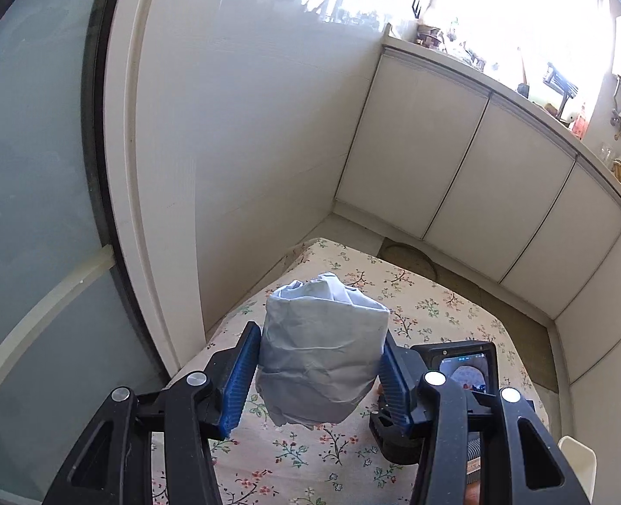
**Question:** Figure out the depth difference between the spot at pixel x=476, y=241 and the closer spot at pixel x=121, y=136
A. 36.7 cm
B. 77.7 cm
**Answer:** B.

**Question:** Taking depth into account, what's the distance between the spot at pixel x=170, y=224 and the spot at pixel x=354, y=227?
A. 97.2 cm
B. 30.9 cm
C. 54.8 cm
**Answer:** A.

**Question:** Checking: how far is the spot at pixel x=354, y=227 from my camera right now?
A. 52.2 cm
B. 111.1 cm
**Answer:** B.

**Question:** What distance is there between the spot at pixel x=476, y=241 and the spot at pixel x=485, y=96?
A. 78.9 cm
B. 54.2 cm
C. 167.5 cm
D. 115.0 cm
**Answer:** B.

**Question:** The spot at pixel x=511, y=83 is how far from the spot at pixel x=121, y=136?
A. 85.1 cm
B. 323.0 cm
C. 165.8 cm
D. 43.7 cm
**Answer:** C.

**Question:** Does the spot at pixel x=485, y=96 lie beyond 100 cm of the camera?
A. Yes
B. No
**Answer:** B.

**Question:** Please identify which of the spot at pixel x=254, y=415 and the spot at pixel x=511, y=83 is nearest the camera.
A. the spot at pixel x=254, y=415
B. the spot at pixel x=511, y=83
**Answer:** A.

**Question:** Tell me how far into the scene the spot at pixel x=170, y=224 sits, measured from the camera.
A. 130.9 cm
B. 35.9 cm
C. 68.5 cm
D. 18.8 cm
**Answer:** D.

